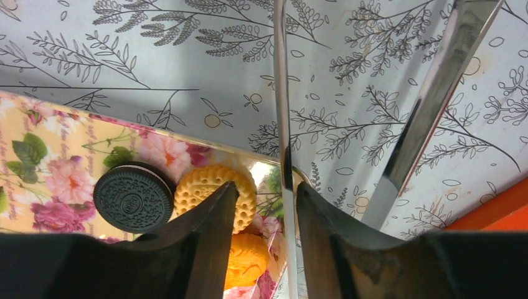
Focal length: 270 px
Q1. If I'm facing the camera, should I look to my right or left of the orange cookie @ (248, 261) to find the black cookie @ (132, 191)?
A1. right

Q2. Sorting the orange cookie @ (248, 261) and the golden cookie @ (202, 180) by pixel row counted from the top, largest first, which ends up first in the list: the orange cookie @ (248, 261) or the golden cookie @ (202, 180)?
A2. the orange cookie

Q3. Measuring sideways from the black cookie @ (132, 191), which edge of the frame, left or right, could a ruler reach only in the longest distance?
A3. right

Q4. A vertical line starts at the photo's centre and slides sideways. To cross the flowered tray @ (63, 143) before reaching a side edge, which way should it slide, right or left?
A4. left

